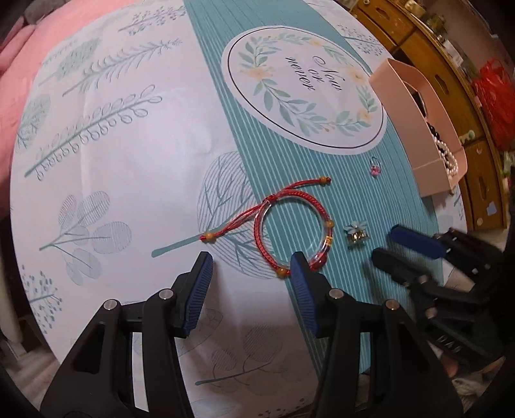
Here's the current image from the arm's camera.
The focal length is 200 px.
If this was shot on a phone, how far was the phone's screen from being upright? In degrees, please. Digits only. 77
